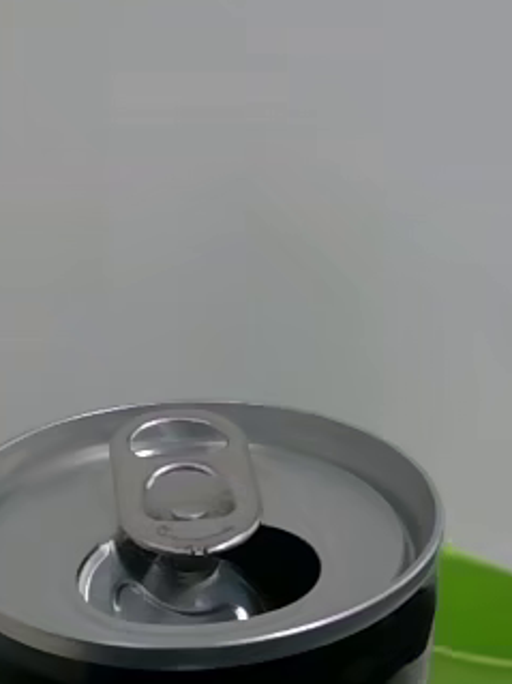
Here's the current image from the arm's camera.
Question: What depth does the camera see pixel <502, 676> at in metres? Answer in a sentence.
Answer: Pixel <502, 676> sits 0.41 metres from the camera.

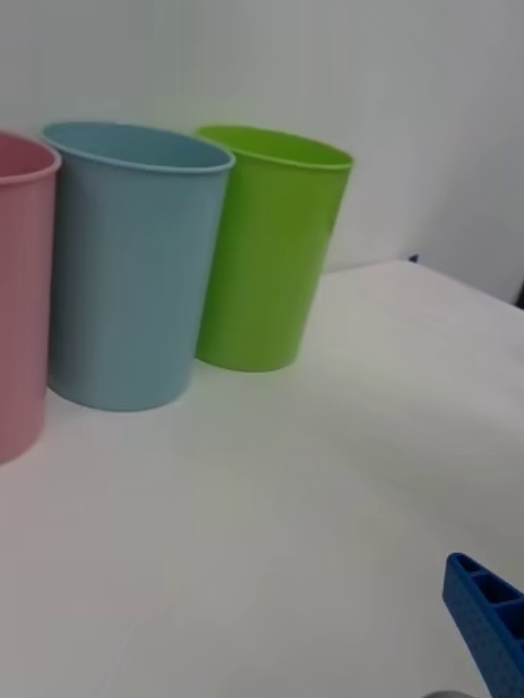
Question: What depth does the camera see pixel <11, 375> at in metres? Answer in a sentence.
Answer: Pixel <11, 375> sits 0.44 metres from the camera.

